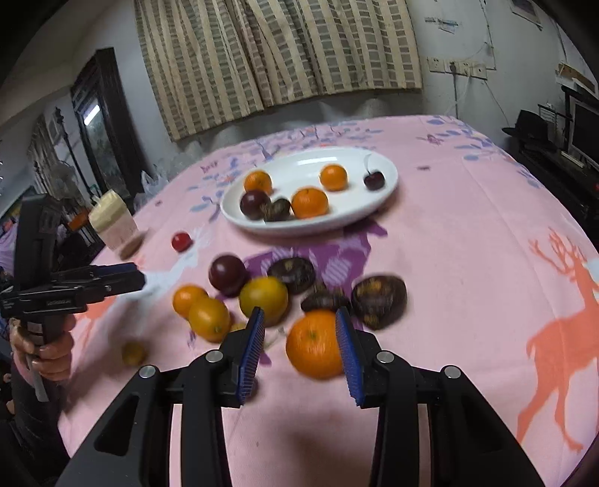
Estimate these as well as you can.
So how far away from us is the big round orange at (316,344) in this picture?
roughly 0.130 metres
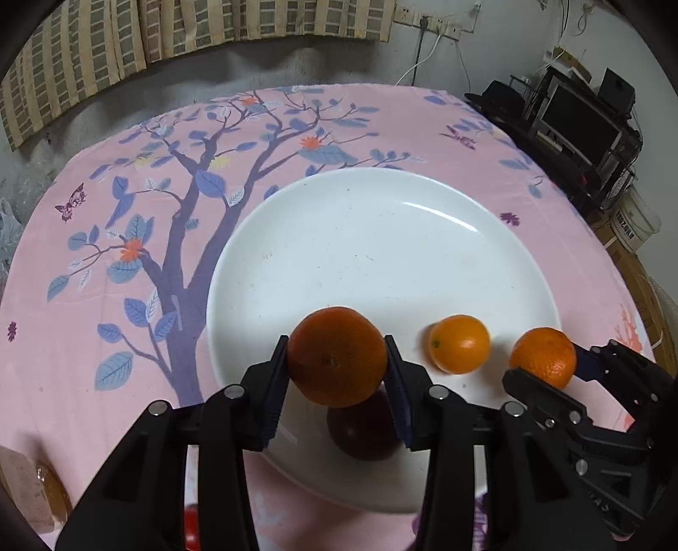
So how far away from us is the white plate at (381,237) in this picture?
roughly 0.210 metres
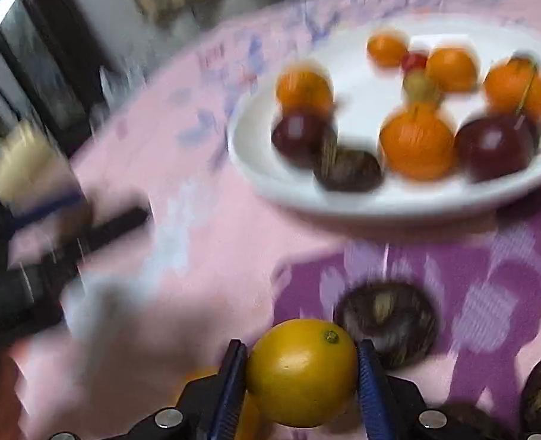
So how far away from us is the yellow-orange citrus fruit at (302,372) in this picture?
roughly 0.101 metres
